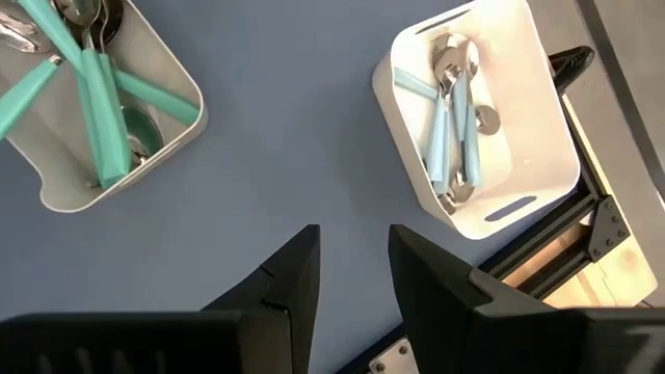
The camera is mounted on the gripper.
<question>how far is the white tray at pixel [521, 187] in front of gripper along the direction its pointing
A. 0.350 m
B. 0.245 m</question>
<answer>B.</answer>
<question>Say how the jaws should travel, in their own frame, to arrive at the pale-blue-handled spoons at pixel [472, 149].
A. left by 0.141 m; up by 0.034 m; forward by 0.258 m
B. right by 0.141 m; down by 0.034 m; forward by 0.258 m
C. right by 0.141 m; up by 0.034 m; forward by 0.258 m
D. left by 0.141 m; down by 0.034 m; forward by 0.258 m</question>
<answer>B.</answer>
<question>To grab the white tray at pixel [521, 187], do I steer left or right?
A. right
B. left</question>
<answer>A.</answer>
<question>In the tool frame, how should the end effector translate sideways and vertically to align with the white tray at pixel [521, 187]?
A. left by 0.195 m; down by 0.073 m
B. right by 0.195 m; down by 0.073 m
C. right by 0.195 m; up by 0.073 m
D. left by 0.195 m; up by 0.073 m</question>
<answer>B.</answer>
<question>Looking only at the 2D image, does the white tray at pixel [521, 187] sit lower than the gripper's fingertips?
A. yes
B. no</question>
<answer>B.</answer>
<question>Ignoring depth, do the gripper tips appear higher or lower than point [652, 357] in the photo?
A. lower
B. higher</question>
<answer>B.</answer>
